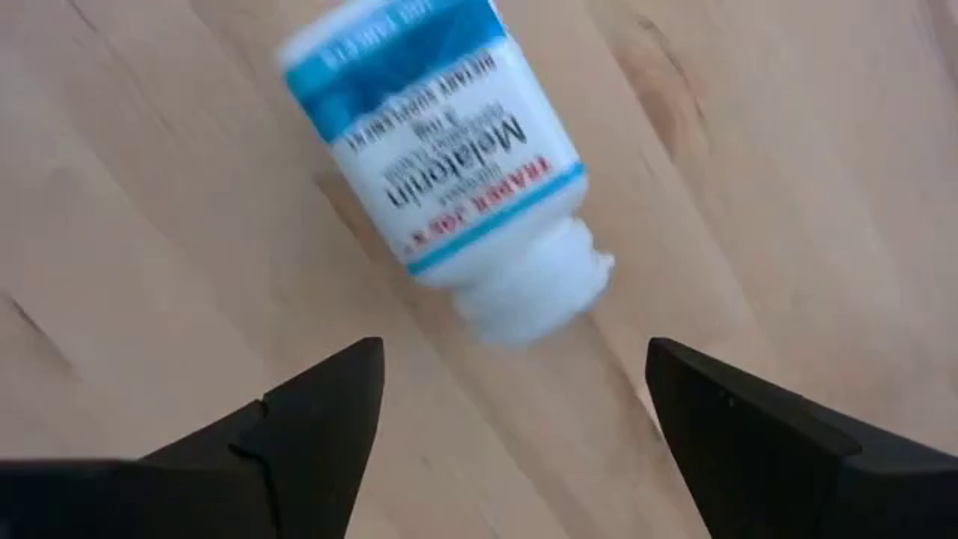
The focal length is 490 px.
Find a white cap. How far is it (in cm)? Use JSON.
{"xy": [527, 300], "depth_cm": 10.9}
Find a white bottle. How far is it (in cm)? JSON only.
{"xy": [410, 77], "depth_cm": 9.8}
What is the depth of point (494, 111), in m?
0.100
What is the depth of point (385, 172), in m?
0.101
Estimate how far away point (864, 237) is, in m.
0.155
